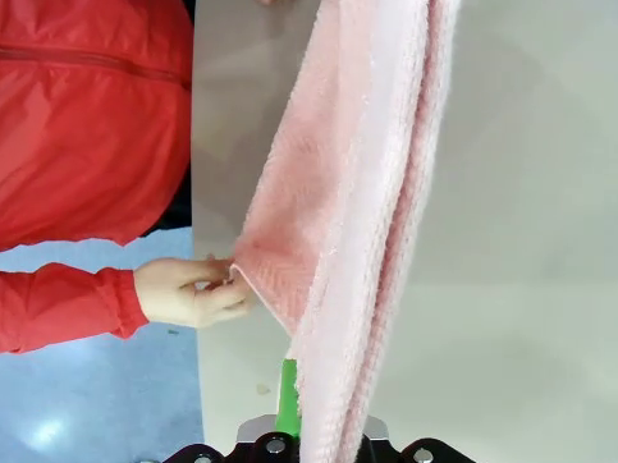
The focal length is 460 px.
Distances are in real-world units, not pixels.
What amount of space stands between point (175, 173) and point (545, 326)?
48.9 centimetres

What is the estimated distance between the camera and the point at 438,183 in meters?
0.490

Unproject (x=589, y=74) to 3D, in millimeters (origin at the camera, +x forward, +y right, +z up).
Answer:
(416, 298, 173)

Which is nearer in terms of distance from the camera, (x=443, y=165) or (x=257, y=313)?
(x=443, y=165)

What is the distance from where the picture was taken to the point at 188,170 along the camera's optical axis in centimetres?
60.6

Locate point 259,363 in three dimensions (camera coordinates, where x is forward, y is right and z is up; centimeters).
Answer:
(59.8, -6.7, -17.5)

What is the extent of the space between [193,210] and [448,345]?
36.1cm

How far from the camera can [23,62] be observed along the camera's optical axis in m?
0.335

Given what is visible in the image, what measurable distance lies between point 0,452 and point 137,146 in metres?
3.165

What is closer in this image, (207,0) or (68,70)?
(68,70)

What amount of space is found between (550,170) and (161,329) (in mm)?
1603

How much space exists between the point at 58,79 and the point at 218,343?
1.304 feet

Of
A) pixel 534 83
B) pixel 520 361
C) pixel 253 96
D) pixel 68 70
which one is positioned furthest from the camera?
pixel 253 96

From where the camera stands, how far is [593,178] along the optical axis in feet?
1.416

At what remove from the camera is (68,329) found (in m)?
0.433

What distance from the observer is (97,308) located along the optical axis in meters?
0.442

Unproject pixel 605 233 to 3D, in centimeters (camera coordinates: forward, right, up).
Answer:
(43.4, 32.2, 0.3)

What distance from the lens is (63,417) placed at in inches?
81.42

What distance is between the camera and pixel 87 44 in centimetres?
38.9

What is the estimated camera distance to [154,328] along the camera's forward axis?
175.2cm

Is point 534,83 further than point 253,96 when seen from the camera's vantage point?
No

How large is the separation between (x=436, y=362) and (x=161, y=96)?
45.1 centimetres

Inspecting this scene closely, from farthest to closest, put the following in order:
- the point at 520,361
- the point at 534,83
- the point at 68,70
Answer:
the point at 520,361
the point at 534,83
the point at 68,70
